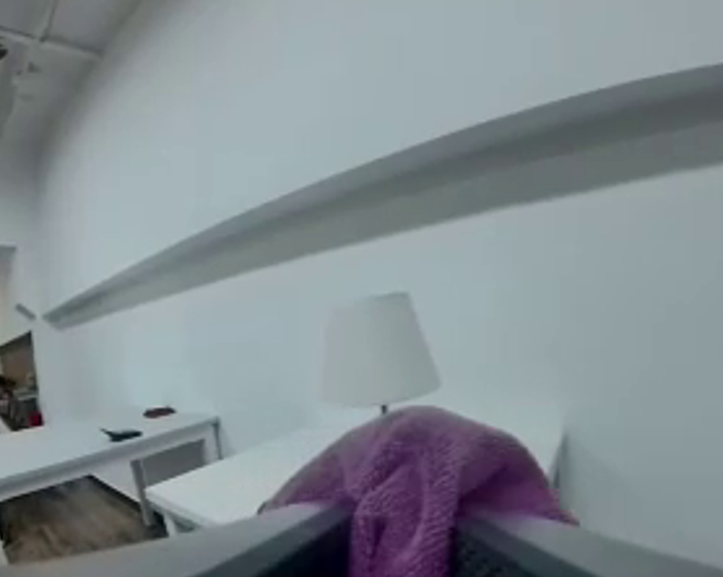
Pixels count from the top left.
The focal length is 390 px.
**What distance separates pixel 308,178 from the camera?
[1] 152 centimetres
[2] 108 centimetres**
2

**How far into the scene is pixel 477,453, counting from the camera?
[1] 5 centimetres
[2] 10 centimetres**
2

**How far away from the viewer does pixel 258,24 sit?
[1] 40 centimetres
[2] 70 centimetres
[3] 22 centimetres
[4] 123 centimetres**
4

